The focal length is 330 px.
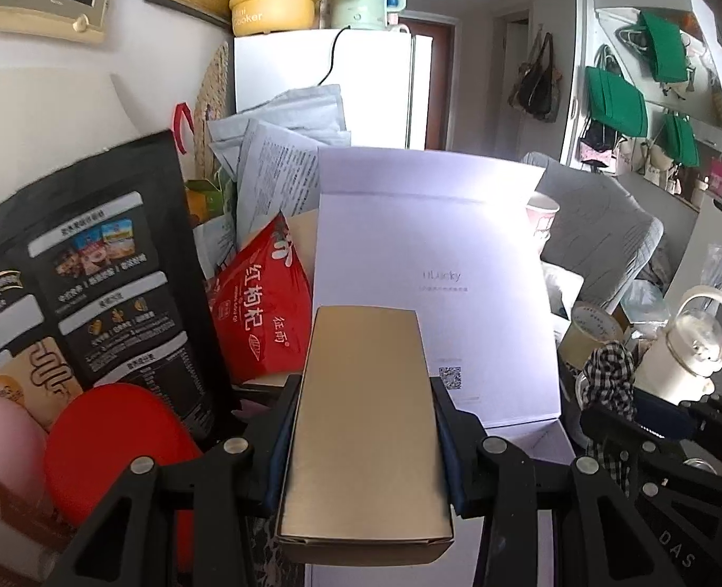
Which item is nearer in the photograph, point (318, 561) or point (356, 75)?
point (318, 561)

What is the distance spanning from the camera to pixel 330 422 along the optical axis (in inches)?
3.57

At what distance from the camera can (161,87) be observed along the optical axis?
423mm

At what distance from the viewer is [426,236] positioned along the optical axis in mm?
291

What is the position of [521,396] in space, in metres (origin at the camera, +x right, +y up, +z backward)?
(0.138, -0.088, -0.244)

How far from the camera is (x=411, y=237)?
29.0cm

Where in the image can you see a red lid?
(110, 449)

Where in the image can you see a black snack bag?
(78, 280)

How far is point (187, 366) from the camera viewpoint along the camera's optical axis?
214 mm

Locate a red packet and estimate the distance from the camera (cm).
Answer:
(263, 306), 27.1 cm

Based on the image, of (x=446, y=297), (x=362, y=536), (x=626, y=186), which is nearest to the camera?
(x=362, y=536)

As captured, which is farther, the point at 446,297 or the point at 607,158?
the point at 607,158

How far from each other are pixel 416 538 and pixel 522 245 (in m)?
0.30

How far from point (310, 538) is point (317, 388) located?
0.05 meters

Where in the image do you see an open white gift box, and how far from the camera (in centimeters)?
(437, 280), 27.6 centimeters

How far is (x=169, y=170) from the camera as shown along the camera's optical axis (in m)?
0.17

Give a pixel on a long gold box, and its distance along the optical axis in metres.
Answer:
(366, 417), 0.092 metres

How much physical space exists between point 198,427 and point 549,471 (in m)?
0.26

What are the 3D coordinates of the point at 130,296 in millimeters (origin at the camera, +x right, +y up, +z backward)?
(-150, -1, -172)

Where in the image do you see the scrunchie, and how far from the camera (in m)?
(608, 380), 0.127 m

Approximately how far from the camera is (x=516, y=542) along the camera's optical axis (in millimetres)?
42

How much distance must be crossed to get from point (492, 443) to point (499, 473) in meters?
0.01

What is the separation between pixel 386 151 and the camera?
0.883 ft
